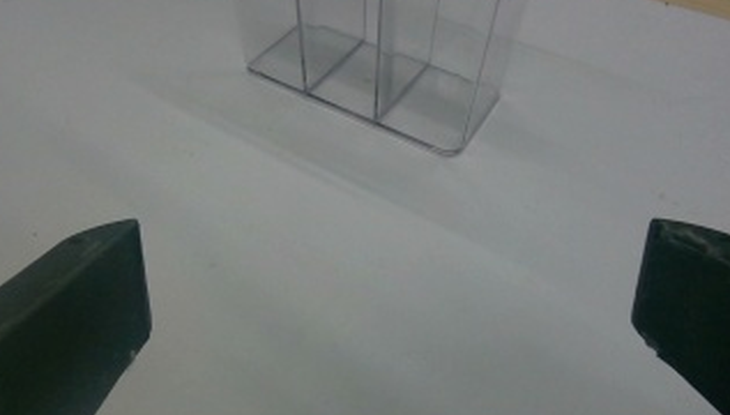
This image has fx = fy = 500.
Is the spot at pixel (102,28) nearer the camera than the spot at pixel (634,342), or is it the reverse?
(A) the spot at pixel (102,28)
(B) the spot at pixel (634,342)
(B) the spot at pixel (634,342)

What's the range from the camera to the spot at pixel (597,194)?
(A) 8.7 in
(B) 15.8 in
(A) 8.7 in

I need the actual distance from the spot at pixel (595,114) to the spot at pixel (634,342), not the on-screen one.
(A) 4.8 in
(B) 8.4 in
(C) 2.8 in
(A) 4.8 in

